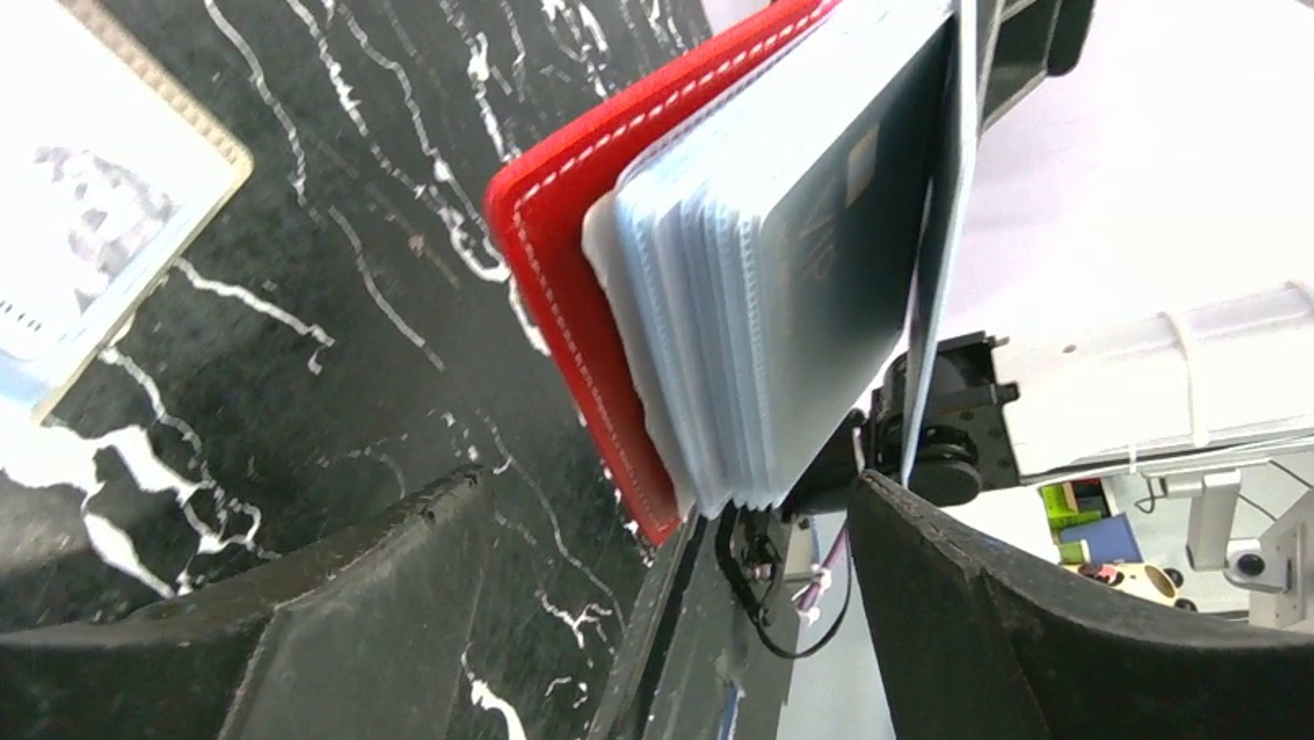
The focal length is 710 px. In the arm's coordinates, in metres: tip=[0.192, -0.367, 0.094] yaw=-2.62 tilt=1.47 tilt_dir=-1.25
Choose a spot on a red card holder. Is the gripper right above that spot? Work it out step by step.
Red card holder: pixel (546, 188)
Where the gripper would land: (667, 482)
Gap right in the picture ≈ -0.071 m
Gap up in the picture ≈ 0.013 m
Picture right, in the arm's axes = (cos(yaw), sin(yaw)) = (cos(-2.62), sin(-2.62)) = (-0.867, -0.498)
Picture up, in the arm's axes = (-sin(yaw), cos(yaw)) = (0.498, -0.867)
Move = gap right * picture right + gap up * picture up = -0.071 * (-0.867, -0.498) + 0.013 * (0.498, -0.867) = (0.068, 0.024) m
New position = tip + move = (0.192, -0.367) + (0.068, 0.024) = (0.260, -0.343) m
Length of the move = sqrt(0.068^2 + 0.024^2) = 0.072 m
Lined up (within 0.02 m)? 0.072 >= 0.02, so no
